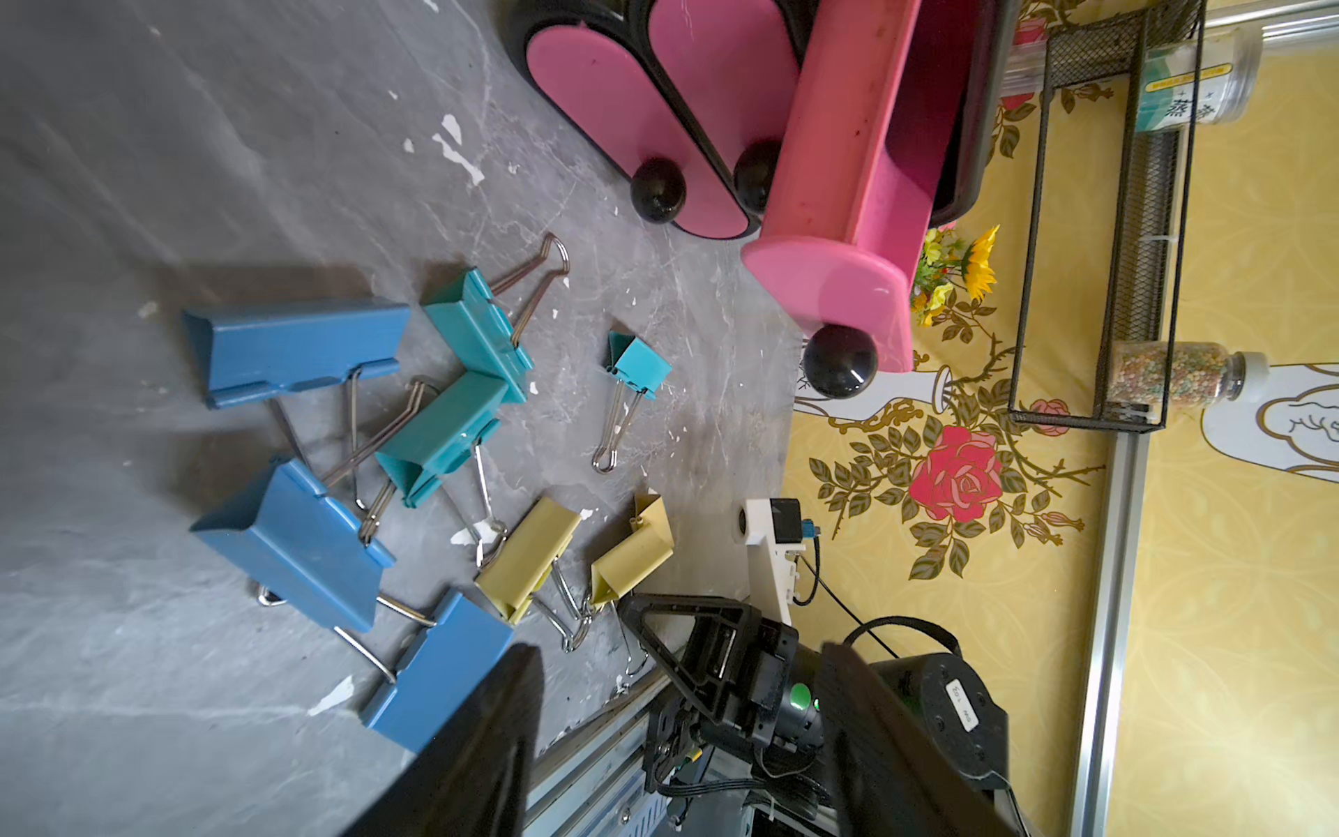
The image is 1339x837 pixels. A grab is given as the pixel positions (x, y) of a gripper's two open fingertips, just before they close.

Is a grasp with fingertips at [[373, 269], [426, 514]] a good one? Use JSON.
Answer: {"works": true}

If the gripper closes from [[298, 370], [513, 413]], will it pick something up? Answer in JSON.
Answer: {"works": false, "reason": "finger_hits_object"}

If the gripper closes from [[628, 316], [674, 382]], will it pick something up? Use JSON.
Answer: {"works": false, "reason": "slips"}

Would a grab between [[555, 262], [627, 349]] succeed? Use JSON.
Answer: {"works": false, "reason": "finger_hits_object"}

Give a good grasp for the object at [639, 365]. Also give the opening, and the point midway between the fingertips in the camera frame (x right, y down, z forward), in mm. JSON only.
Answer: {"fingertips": [[620, 405], [640, 335]], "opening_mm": 46, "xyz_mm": [-26, -22, 300]}

